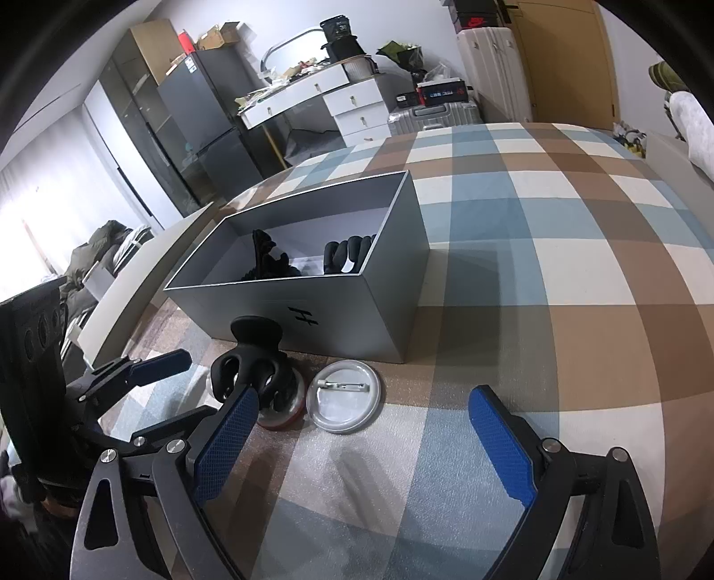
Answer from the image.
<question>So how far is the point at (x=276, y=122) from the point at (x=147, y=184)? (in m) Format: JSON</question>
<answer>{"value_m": 1.588}</answer>
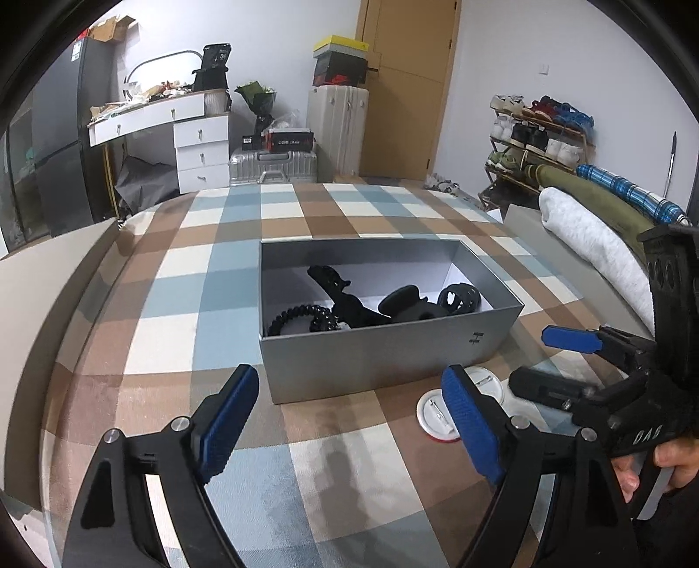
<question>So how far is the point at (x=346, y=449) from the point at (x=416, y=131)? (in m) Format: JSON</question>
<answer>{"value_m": 2.458}</answer>
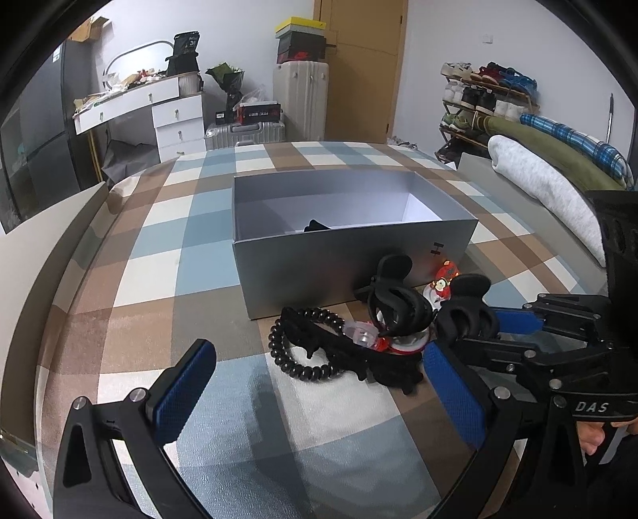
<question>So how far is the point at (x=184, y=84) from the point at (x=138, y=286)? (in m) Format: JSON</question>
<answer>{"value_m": 1.597}</answer>
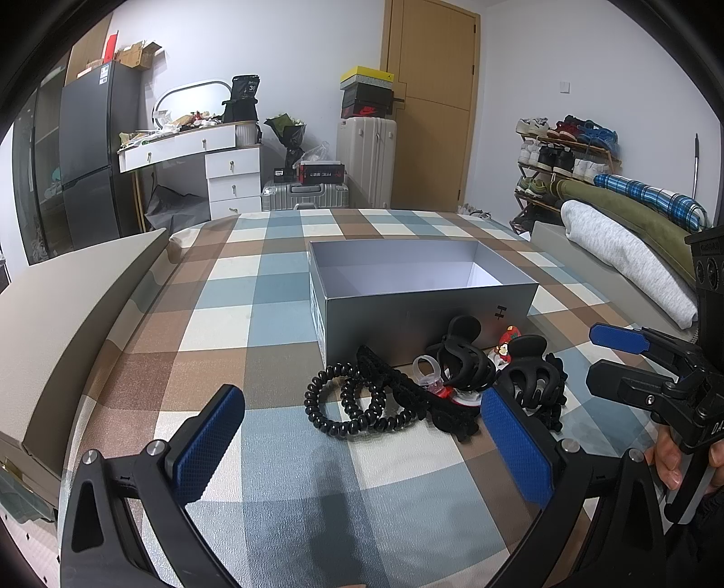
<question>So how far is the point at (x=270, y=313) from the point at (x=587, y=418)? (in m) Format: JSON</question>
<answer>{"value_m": 0.299}</answer>
